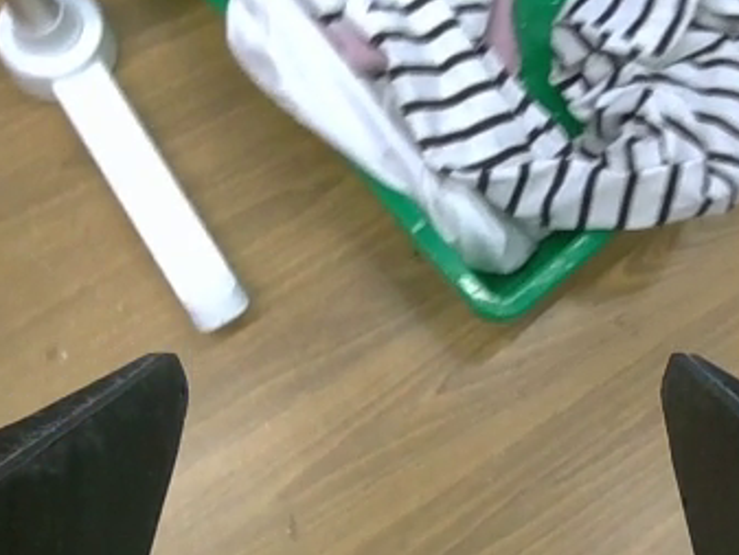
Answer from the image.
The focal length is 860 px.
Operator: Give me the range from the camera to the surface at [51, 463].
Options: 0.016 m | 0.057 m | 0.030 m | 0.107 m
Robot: 0.107 m
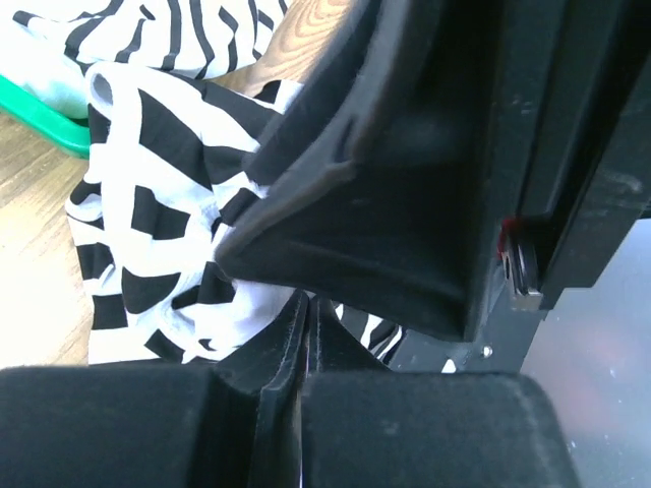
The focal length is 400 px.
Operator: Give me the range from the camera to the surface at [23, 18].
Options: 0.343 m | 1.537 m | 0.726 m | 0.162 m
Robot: 0.162 m
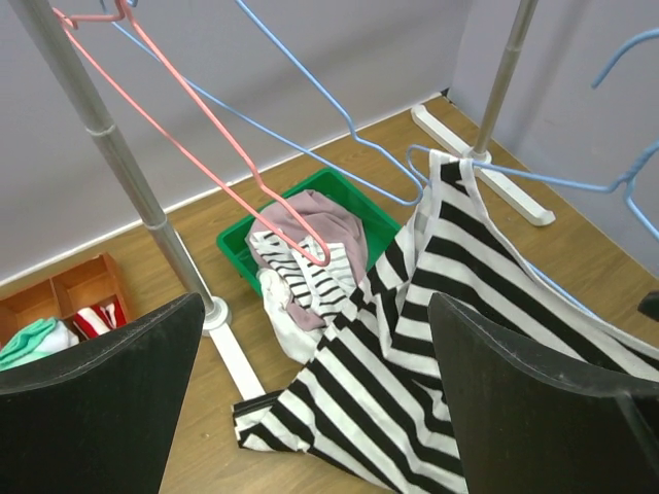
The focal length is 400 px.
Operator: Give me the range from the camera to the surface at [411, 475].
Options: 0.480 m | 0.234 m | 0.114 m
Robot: 0.480 m
